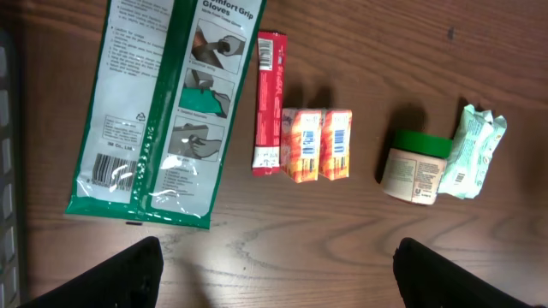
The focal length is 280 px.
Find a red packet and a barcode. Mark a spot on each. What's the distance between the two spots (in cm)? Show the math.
Red packet: pixel (271, 39), depth ≈ 29.5 cm
Barcode: pixel (113, 168), depth ≈ 26.6 cm
Offset across the image ≈ 20.3 cm
Depth offset = 29.5 − 26.6 = 2.9 cm
Distance = √(offset across the image² + depth offset²) = √(20.3² + 2.9²) = 20.5 cm
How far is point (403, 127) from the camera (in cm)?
37.8
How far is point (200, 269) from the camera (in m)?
0.331
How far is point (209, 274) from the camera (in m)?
0.336
